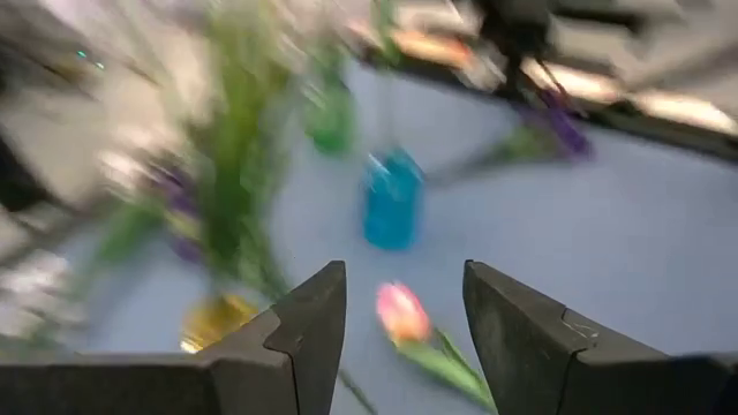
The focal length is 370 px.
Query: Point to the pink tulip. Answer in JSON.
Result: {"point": [401, 314]}
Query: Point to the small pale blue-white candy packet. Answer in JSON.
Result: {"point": null}
